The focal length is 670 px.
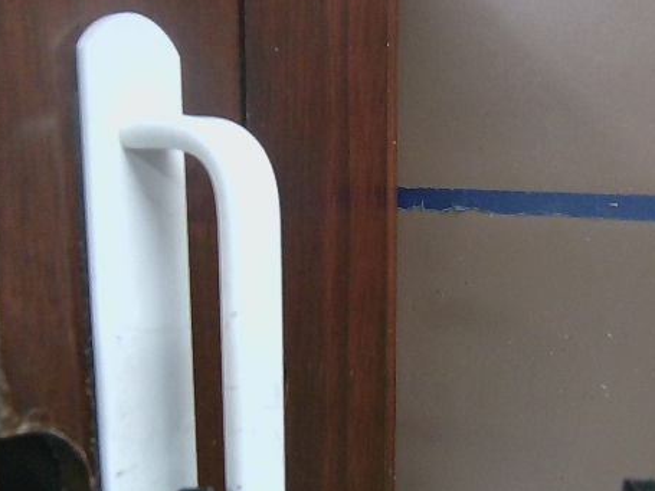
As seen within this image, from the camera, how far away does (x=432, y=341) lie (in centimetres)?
28.9

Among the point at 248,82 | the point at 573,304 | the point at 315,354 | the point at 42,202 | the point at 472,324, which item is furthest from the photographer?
the point at 472,324

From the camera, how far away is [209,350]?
0.17 meters

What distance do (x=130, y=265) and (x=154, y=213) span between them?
0.50 inches

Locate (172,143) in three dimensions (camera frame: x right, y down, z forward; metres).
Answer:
(-0.031, -0.021, 0.137)

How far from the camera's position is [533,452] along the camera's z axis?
27.3 centimetres

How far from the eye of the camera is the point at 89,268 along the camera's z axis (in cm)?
14.1

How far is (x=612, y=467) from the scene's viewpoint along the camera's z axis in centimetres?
25.8

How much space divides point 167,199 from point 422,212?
153mm

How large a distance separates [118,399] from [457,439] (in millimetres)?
183

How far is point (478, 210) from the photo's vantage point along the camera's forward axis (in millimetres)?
273

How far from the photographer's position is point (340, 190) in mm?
242

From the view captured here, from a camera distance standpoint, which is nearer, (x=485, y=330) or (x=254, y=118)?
(x=254, y=118)

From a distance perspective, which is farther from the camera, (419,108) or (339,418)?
(419,108)

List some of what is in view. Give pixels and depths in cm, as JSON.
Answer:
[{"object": "white bar handle", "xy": [239, 341], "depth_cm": 13.4}]

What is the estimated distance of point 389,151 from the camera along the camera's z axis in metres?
0.28

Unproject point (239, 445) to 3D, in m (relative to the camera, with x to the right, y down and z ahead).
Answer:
(-0.018, 0.041, 0.137)

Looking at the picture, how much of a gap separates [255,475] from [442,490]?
0.18m
